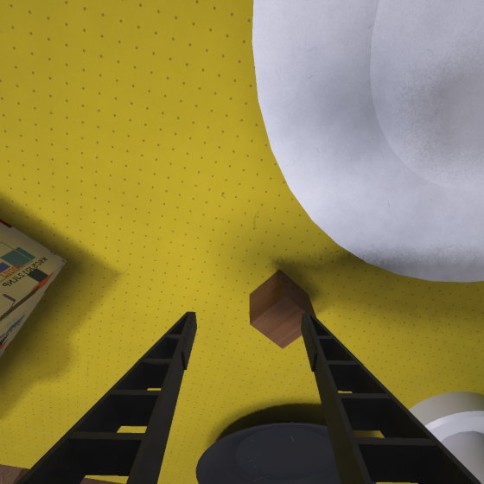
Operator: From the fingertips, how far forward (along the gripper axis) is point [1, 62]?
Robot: About 62 millimetres.
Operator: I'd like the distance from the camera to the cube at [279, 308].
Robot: About 154 millimetres.
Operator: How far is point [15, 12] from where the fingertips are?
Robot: About 180 millimetres.
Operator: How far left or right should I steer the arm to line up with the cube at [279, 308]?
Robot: Right by 19 millimetres.
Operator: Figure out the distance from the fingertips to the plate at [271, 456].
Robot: About 250 millimetres.
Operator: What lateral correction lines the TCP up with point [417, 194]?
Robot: Right by 96 millimetres.
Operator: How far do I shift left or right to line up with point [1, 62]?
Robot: Left by 126 millimetres.
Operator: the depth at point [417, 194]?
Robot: About 147 millimetres.
